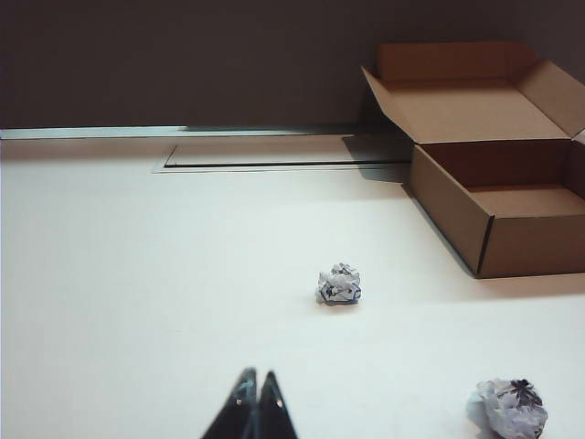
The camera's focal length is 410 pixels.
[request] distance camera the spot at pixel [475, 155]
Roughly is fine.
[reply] approximately 52 centimeters
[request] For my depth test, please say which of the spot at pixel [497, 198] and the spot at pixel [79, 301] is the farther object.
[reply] the spot at pixel [497, 198]
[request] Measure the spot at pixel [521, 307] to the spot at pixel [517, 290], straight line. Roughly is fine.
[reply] approximately 2 centimeters
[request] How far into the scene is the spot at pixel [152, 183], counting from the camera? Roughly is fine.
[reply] approximately 56 centimeters
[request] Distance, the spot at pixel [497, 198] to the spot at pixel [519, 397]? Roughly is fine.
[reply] approximately 32 centimeters
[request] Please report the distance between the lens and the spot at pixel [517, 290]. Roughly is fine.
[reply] approximately 36 centimeters
